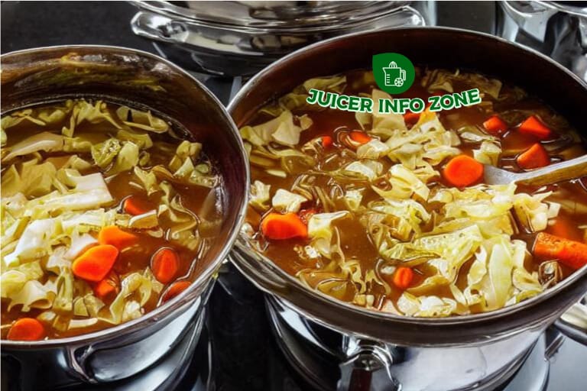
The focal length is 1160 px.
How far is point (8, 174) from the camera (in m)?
0.826
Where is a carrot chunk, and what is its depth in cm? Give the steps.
Position in the image: (283, 226)
Edge pixels: (261, 224), (307, 227)
Size in the image = √((307 − 261)² + (227 − 224)²) = 46 px
True size ≈ 3.3 cm
Depth = focal length × true size ÷ size in the image = 1160 × 3.3 ÷ 46 = 83.2 cm
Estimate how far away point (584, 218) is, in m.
0.829
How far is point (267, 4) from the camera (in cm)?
96.5
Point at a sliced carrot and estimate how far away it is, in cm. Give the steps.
Position in the image: (95, 263)
Edge pixels: (74, 274), (118, 249)
Size in the image = √((118 − 74)² + (274 − 249)²) = 51 px
True size ≈ 3.3 cm
Depth = focal length × true size ÷ size in the image = 1160 × 3.3 ÷ 51 = 75.1 cm
